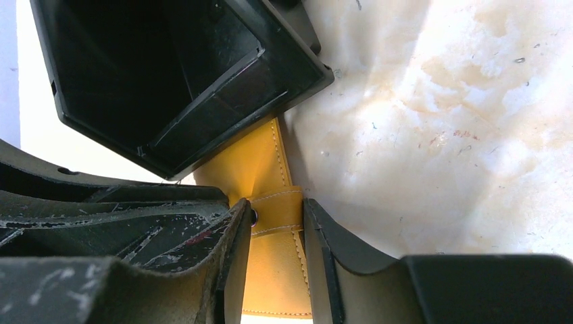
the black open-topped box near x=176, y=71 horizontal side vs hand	left
